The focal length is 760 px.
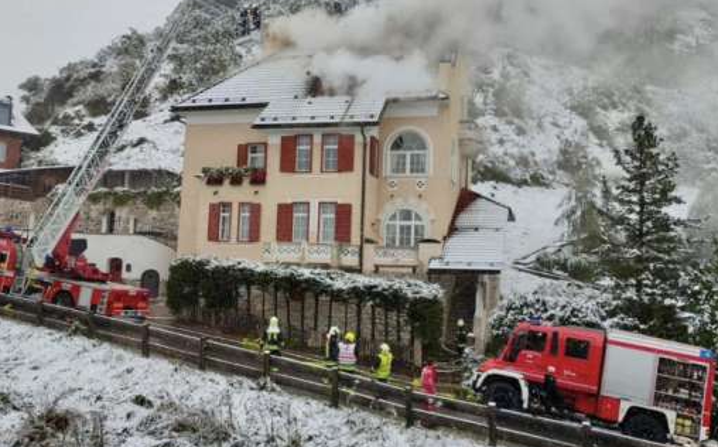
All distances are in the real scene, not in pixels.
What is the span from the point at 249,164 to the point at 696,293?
62.6 feet

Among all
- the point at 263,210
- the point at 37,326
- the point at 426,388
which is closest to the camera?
the point at 426,388

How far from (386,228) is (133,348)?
14590mm

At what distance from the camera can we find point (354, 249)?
1213 inches

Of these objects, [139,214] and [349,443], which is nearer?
[349,443]

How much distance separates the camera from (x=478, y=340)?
96.2 feet

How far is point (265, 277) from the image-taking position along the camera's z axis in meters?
28.7

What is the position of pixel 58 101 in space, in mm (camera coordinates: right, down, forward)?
(-26052, -10605, 65258)

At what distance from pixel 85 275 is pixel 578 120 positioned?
5039cm

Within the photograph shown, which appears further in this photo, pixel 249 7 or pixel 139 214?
pixel 249 7

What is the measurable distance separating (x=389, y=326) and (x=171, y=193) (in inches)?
885

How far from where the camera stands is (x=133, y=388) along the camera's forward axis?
1811cm

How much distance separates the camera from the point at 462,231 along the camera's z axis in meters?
32.4

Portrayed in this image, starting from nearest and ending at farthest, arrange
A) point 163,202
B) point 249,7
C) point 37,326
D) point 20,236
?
point 37,326
point 20,236
point 163,202
point 249,7

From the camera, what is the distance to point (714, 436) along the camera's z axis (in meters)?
20.4

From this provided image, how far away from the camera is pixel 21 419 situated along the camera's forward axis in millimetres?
16204

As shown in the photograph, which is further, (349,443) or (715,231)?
(715,231)

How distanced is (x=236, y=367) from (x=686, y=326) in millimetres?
15203

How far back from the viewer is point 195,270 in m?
29.7

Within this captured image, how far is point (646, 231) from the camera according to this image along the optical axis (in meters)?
26.9

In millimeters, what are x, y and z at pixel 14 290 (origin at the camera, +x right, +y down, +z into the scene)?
(-11860, 2314, 25877)

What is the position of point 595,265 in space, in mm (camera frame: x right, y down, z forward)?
(11740, 2070, 37992)

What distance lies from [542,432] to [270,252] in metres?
18.0
